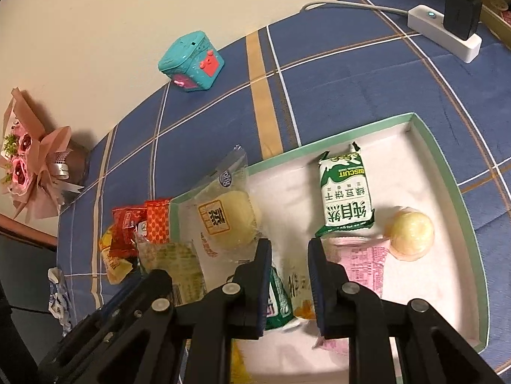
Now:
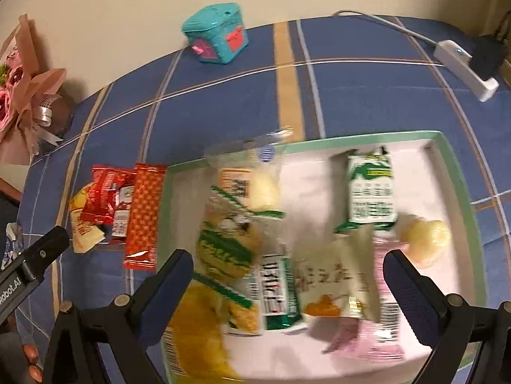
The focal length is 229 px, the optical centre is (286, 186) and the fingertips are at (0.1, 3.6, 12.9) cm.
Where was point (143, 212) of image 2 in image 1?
[157, 242]
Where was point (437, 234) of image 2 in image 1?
[415, 228]
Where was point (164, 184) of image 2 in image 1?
[169, 215]
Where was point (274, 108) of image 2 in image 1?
[253, 125]
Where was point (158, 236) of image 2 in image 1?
[171, 261]
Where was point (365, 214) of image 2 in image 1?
[340, 217]
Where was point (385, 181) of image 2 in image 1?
[357, 179]
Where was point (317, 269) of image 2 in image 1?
[300, 275]
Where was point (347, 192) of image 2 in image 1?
[322, 198]
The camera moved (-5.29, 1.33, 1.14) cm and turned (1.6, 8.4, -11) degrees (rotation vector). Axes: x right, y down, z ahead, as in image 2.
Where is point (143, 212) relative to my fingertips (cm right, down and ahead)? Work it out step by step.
Match in image 1: (157, 242)
Lens distortion: large, but it has little effect on this depth
Without the rotation = (157, 242) rotated by (-1.6, -8.4, 11) degrees = (97, 223)
Parallax in x = 97 − 143 = -46 px
Pixels from centre = 97 − 286 = -189 px
Depth = (focal length × move right − pixels from centre × move ahead) / parallax = (229 × (-5.29) − (-189) × 1.14) / (-46) = (-1211.41 − (-215.46)) / (-46) = -995.95 / (-46) = 21.7 cm
Right of the camera ≈ -15.9 cm
Down from the camera ≈ 2.9 cm
From the fingertips = (right, down, depth) − fingertips = (-15.9, 2.9, 21.7) − (0.1, 3.6, 12.9) = (-16.0, -0.7, 8.8) cm
Between the fingers? no
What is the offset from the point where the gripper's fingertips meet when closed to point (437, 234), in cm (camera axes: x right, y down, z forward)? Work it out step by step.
Match in image 1: (415, 228)
Lens distortion: too large to triangulate
Estimated depth ≈ 14.9 cm
Right of the camera ≈ 11.9 cm
Down from the camera ≈ 3.8 cm
From the fingertips = (right, down, depth) − fingertips = (11.9, 3.8, 14.9) − (0.1, 3.6, 12.9) = (11.8, 0.2, 2.0) cm
Between the fingers? no
